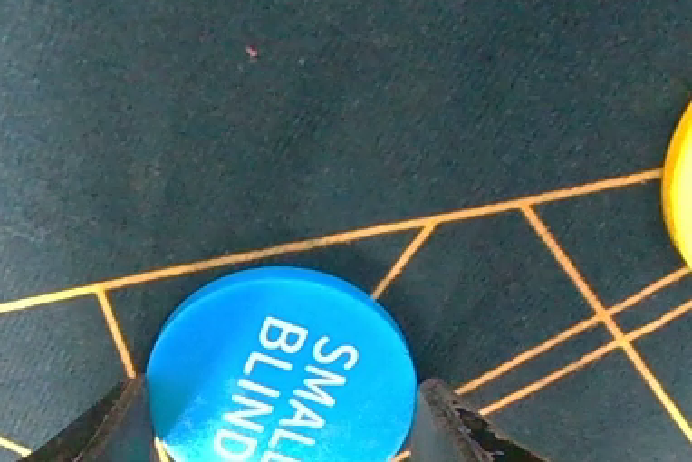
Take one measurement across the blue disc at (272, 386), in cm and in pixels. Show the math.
Real size: about 4.9 cm
Edges: (147, 386), (415, 386)
Size in the image = 415 - 147 = 268 px
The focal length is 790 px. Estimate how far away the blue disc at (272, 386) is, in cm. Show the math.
Distance = focal length * real size / size in the image = 790 * 4.9 / 268 = 14.4 cm
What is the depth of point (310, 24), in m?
0.12
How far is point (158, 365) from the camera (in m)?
0.14
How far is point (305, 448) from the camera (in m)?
0.15
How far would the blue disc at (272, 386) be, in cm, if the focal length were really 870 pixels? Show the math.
Distance = focal length * real size / size in the image = 870 * 4.9 / 268 = 15.9 cm
